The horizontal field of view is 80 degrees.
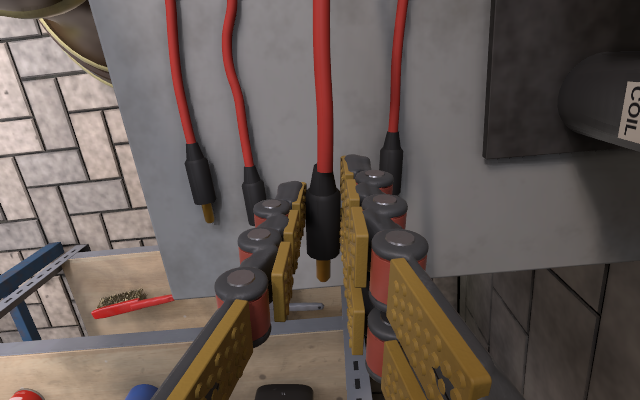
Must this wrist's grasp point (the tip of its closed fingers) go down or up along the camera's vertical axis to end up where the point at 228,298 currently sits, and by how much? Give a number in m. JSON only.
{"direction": "down", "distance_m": 0.019}

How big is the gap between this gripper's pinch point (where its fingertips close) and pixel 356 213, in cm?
5.1

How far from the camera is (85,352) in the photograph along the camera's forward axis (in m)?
0.764

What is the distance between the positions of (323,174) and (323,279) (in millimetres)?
59

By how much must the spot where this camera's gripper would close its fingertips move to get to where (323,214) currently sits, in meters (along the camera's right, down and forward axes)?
(0.000, -0.001, 0.006)

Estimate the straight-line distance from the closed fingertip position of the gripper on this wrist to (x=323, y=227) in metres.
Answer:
0.011

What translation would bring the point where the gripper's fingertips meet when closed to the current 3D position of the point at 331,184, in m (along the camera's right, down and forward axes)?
(0.004, -0.014, 0.004)

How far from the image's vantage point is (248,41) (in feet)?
0.877

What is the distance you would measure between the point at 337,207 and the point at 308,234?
2.0 centimetres

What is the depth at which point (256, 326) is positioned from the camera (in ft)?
0.352

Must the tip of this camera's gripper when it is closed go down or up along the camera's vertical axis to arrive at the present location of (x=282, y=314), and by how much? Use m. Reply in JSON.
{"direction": "down", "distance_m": 0.028}

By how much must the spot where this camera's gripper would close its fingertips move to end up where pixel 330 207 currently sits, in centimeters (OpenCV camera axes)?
(0.4, -0.4, 0.5)

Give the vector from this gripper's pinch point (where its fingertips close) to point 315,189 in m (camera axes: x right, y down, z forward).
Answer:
(-0.003, -0.012, 0.004)

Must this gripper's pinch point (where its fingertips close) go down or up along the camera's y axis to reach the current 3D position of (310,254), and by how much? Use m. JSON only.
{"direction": "down", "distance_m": 0.020}

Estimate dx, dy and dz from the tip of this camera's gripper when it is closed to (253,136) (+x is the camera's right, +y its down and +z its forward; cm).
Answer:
(-5.1, -5.5, 12.1)

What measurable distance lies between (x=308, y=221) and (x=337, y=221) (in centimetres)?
1.4

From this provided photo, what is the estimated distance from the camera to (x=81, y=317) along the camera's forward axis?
125.4cm

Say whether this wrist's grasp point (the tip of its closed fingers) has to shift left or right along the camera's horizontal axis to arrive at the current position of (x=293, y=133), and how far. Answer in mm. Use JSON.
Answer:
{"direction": "left", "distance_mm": 21}

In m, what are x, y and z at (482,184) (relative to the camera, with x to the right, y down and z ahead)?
(0.126, -0.012, 0.300)

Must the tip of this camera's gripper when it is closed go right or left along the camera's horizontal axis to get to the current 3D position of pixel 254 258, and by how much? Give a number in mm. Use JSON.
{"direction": "left", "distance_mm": 22}
